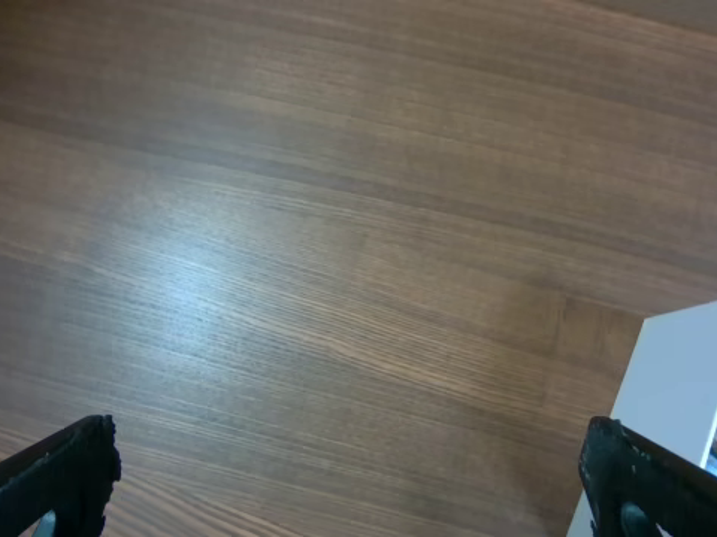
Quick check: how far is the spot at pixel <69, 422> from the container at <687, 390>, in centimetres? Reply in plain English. About 41.6 cm, straight-line.
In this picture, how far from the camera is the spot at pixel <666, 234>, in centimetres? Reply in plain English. 39.6 cm or so.
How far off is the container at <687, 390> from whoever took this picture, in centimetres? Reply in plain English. 28.9 cm from the camera.
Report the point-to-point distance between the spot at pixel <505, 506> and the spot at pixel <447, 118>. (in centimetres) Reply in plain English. It comes to 31.0 cm.
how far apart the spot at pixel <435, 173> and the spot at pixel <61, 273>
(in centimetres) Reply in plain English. About 31.3 cm.
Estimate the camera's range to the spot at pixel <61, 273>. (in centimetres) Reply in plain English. Approximately 38.0 cm.
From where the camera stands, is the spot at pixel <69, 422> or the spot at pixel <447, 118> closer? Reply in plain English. The spot at pixel <69, 422> is in front.
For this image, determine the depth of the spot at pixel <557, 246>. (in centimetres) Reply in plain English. Looks like 39.2 cm.
